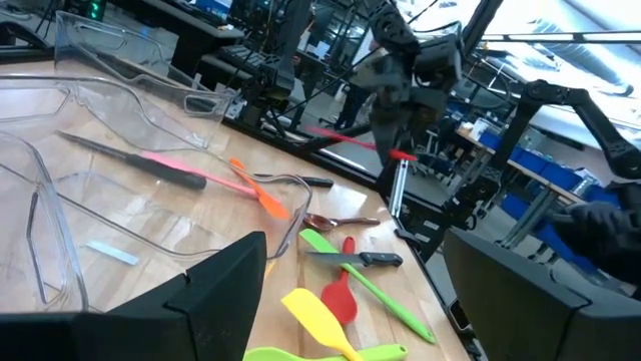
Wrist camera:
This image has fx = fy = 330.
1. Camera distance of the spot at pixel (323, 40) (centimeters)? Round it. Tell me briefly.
The range from the camera to the spot at pixel (323, 40) is 356 centimeters.
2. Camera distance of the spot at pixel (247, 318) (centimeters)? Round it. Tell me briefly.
The range from the camera to the spot at pixel (247, 318) is 9 centimeters.
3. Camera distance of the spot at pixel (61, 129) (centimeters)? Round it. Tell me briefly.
The range from the camera to the spot at pixel (61, 129) is 41 centimeters.
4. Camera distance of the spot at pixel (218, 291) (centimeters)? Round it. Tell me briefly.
The range from the camera to the spot at pixel (218, 291) is 7 centimeters.
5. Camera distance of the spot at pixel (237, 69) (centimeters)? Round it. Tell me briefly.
The range from the camera to the spot at pixel (237, 69) is 98 centimeters.
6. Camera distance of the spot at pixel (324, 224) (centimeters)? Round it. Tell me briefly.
The range from the camera to the spot at pixel (324, 224) is 50 centimeters.
